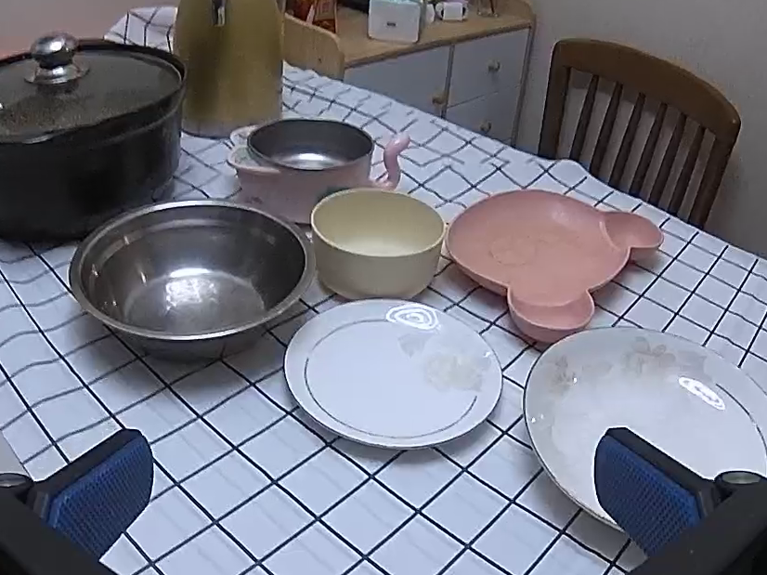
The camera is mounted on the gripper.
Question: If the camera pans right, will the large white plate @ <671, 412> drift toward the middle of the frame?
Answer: Yes.

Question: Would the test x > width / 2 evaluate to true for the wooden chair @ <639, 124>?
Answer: Yes.

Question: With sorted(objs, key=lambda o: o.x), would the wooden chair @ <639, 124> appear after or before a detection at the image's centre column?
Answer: After.

